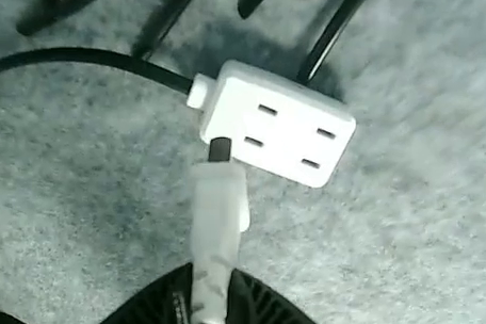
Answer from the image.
**If someone named the wrong side of the white plug at [287, 129] for the grey felt at [43, 193] from the camera's view, which side would the error say: right or left?**
Right.

**Turn this picture upside down. Is the white plug at [287, 129] then on the right or left of the grey felt at [43, 193]?**
Left.

